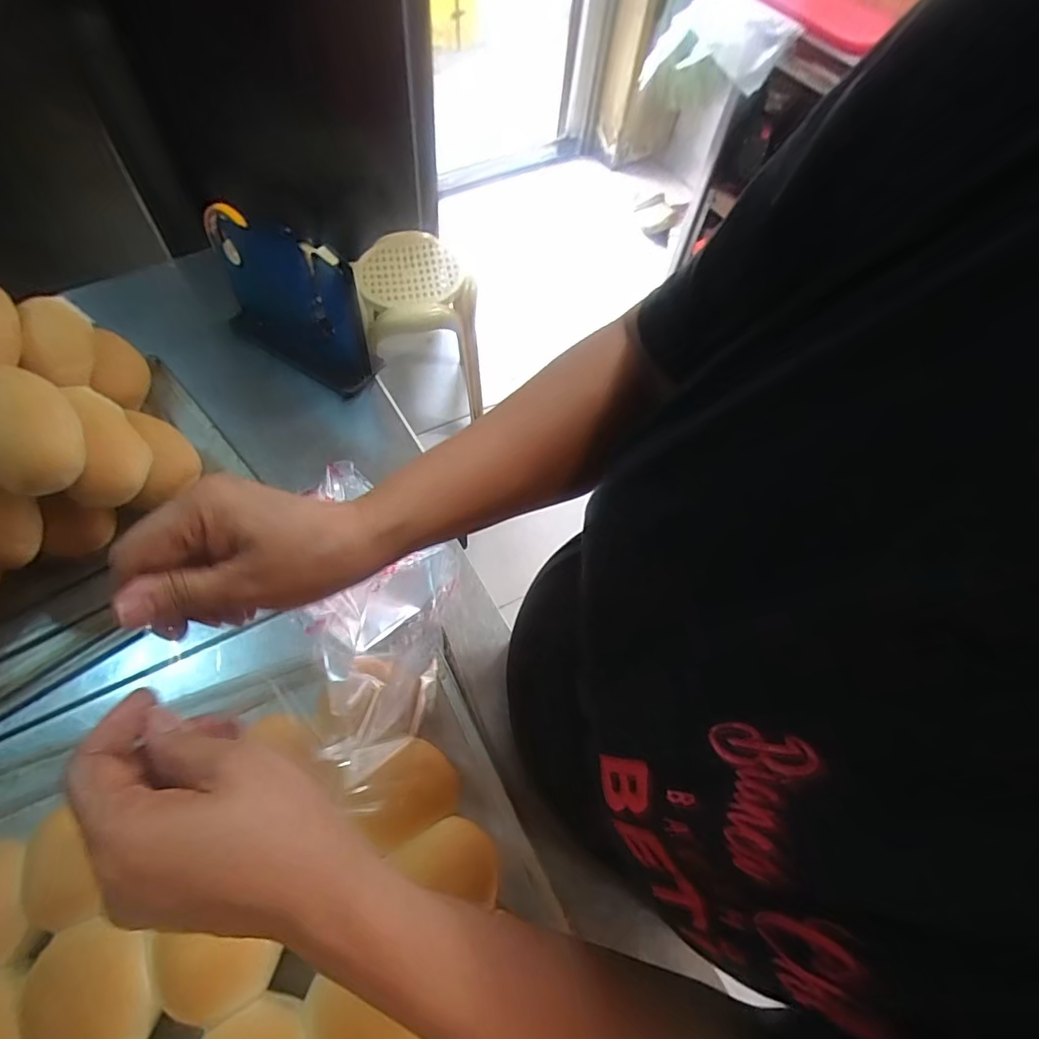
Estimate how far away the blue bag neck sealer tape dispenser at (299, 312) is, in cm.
60.8
